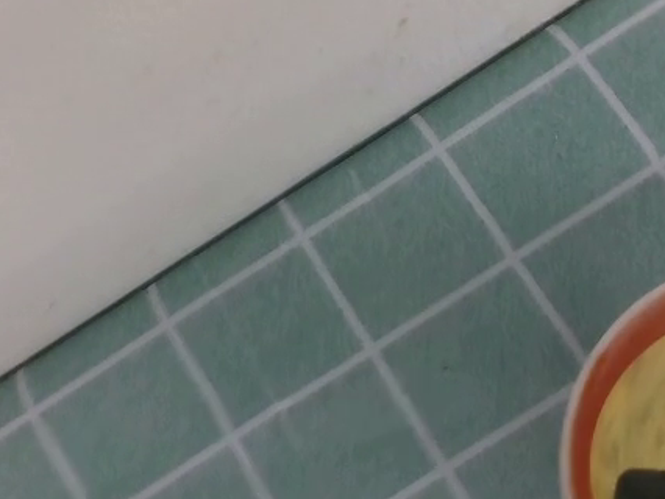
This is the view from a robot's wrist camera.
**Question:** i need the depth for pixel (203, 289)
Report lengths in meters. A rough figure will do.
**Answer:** about 0.32 meters

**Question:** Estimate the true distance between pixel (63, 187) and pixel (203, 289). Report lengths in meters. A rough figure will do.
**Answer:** about 0.06 meters

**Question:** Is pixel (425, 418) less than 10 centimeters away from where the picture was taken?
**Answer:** no

